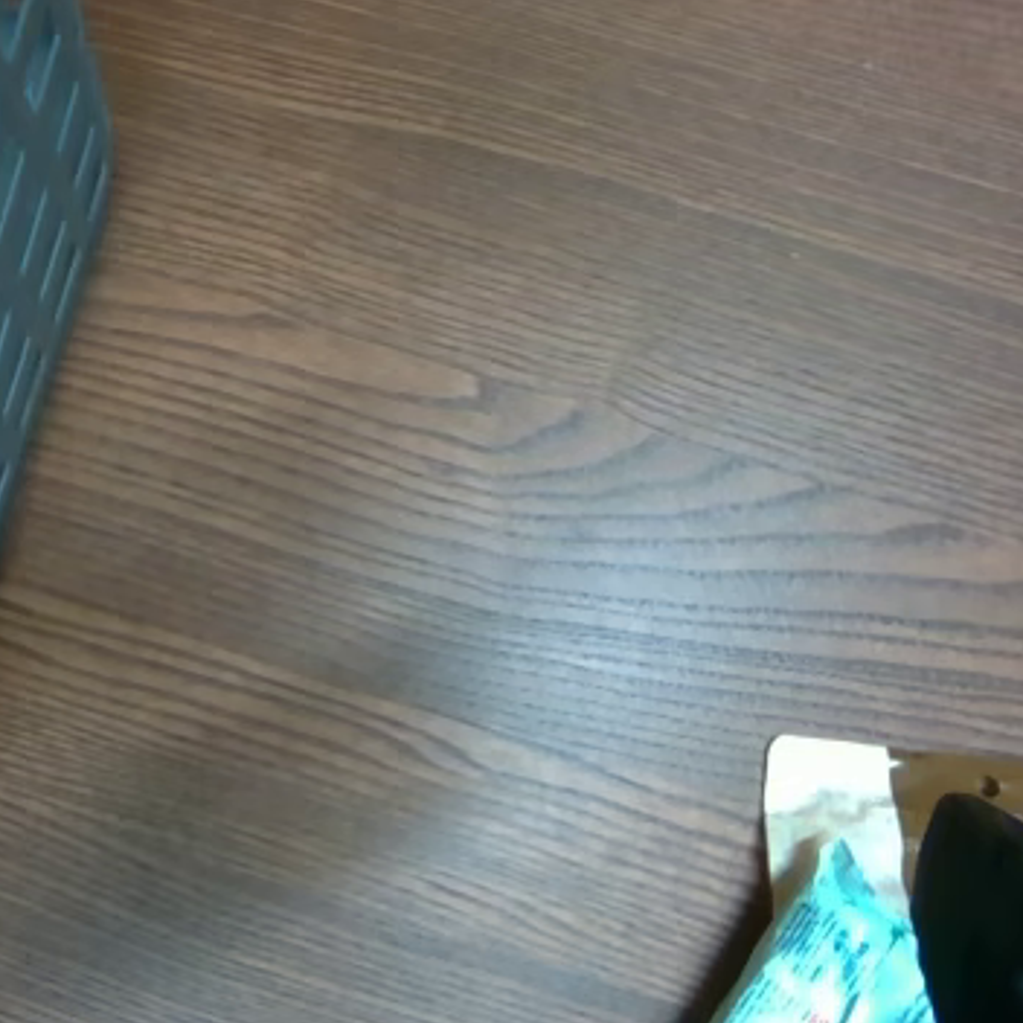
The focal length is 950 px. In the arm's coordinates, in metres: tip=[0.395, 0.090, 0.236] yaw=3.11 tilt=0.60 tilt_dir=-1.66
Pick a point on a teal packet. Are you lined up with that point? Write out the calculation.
Teal packet: pixel (835, 980)
Where the gripper would land if lowered vertically: (369, 709)
Gap right in the picture ≈ 0.149 m
Gap up in the picture ≈ -0.082 m
Picture right, in the arm's axes = (cos(yaw), sin(yaw)) = (cos(3.11), sin(3.11)) = (-1.000, 0.032)
Picture up, in the arm's axes = (-sin(yaw), cos(yaw)) = (-0.032, -1.000)
Move = gap right · picture right + gap up · picture up = 0.149 · (-1.000, 0.032) + (-0.082) · (-0.032, -1.000) = (-0.146, 0.087) m
Goal = tip + move = (0.395, 0.090) + (-0.146, 0.087) = (0.249, 0.177) m
Distance to move = √((-0.146)² + 0.087²) = 0.170 m
Lined up (within 0.02 m)? 0.170 ≥ 0.02, so no
